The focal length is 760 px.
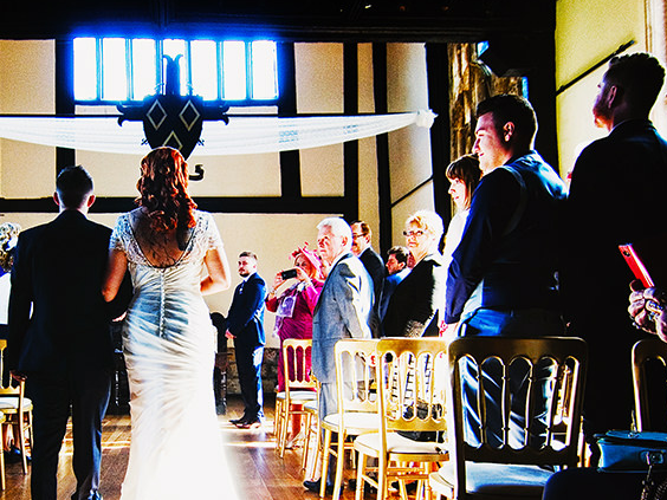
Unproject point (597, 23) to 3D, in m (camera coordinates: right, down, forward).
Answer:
(1.89, -1.65, 6.35)

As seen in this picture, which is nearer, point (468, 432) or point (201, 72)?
point (468, 432)

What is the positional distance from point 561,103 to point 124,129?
494cm

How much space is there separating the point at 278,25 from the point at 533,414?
4.85 m

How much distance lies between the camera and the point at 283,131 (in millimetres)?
9583

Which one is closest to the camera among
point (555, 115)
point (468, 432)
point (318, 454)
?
point (468, 432)

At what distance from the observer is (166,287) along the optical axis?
3117 millimetres

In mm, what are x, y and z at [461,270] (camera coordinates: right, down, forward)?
(471, 83, 3054)

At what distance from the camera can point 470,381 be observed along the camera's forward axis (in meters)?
2.99

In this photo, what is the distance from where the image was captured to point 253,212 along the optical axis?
13.0 meters

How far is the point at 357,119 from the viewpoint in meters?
9.34

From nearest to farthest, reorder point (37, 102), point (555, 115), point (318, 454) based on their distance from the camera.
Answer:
point (318, 454) → point (555, 115) → point (37, 102)

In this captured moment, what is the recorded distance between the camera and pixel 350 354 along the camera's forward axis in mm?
4861

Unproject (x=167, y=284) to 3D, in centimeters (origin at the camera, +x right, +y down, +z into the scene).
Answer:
(-69, 14, 312)

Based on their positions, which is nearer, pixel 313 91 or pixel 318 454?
pixel 318 454

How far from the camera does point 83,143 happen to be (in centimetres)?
897

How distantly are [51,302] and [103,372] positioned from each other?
0.40 metres

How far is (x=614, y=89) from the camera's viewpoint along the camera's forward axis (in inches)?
115

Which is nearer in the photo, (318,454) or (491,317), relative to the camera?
(491,317)

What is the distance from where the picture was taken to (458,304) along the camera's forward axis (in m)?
3.16

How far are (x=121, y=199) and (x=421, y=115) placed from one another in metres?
5.90

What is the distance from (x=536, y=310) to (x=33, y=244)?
207cm

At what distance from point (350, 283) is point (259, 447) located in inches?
102
